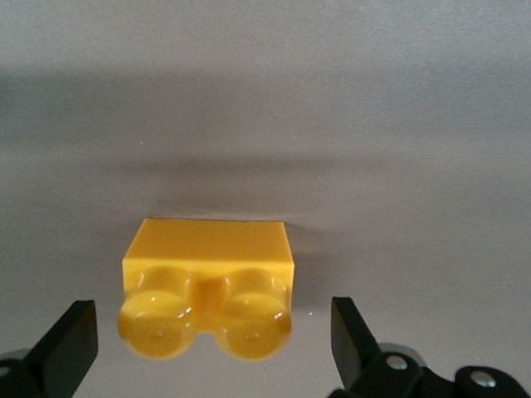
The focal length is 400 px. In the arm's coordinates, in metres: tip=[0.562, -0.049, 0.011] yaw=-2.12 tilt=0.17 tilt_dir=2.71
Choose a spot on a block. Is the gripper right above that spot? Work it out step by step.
Block: at (208, 265)
Where the gripper would land: (216, 306)
Gap right in the picture: about -0.002 m
Gap up in the picture: about 0.025 m
Picture right, in the arm's axes = (cos(yaw), sin(yaw)) = (cos(-2.12), sin(-2.12)) = (-0.522, -0.853)
Picture up, in the arm's axes = (-sin(yaw), cos(yaw)) = (0.853, -0.522)
Move = gap right * picture right + gap up * picture up = -0.002 * (-0.522, -0.853) + 0.025 * (0.853, -0.522) = (0.022, -0.011) m
Target = tip + move = (0.562, -0.049) + (0.022, -0.011) = (0.584, -0.060) m
Distance to move = sqrt(0.022^2 + (-0.011)^2) = 0.025 m
Lined up (within 0.02 m)? 0.025 >= 0.02, so no
